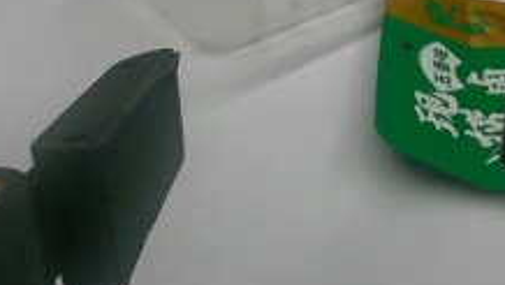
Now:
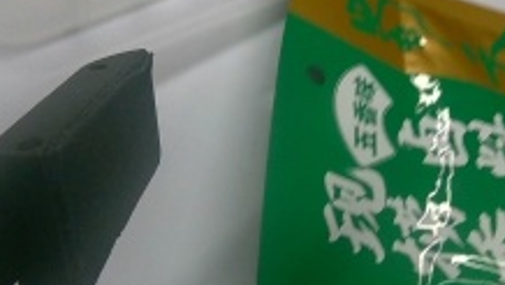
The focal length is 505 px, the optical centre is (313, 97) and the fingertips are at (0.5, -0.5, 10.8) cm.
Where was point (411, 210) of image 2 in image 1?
[478, 116]
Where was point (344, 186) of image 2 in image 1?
[428, 99]
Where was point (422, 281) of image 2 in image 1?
[487, 151]
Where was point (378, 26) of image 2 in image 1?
[450, 22]
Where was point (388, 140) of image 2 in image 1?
[459, 80]
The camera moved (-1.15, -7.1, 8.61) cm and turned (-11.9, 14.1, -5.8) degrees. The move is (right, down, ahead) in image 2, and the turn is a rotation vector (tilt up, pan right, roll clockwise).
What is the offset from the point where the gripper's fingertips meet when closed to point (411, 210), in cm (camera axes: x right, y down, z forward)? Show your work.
Match in image 1: (478, 116)
Lens distortion: small
With the camera's turn undone = (478, 116) rotated by (11.9, -14.1, 5.8) degrees = (352, 21)
Disparity in y = 21 - 210 = -189 px
Pixels from centre = 21 - 97 = -76 px
Depth = (focal length * move down - pixels from centre * move ahead) / disparity = (505 * (-7.1) - (-76) * 8.61) / (-189) = (-3585.5 - (-654.36)) / (-189) = -2931.14 / (-189) = 15.5 cm
Right of the camera = (x - centre x) * depth / focal length = (411 - 313) * 15.5 / 505 = 3.0 cm
Down from the camera = (y - centre y) * depth / focal length = (210 - 97) * 15.5 / 505 = 3.5 cm
Offset = (right, down, depth) - fingertips = (3.0, 3.5, 15.5) - (0.5, -0.5, 10.8) = (2.5, 4.0, 4.7) cm
Between the fingers? no
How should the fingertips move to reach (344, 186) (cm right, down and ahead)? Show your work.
Match in image 1: (428, 99)
Lens distortion: small
With the camera's turn undone = (428, 99) rotated by (11.9, -14.1, 5.8) degrees = (307, -1)
Disparity in y = -1 - 186 = -187 px
Pixels from centre = -1 - 97 = -98 px
Depth = (focal length * move down - pixels from centre * move ahead) / disparity = (505 * (-7.1) - (-98) * 8.61) / (-187) = (-3585.5 - (-843.78)) / (-187) = -2741.72 / (-187) = 14.7 cm
Right of the camera = (x - centre x) * depth / focal length = (344 - 313) * 14.7 / 505 = 0.9 cm
Down from the camera = (y - centre y) * depth / focal length = (186 - 97) * 14.7 / 505 = 2.6 cm
Offset = (right, down, depth) - fingertips = (0.9, 2.6, 14.7) - (0.5, -0.5, 10.8) = (0.4, 3.1, 3.9) cm
Between the fingers? no
